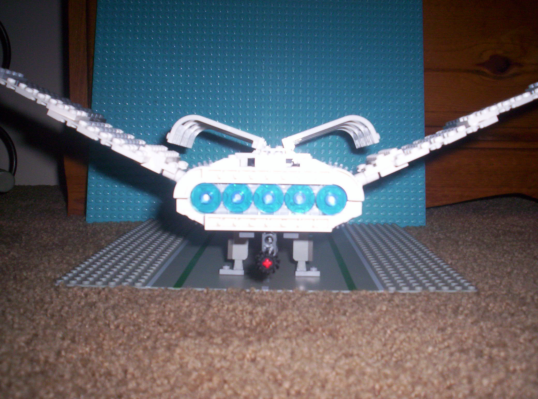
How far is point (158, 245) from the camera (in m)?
0.47
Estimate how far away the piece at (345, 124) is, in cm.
39.7
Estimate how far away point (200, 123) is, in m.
0.39
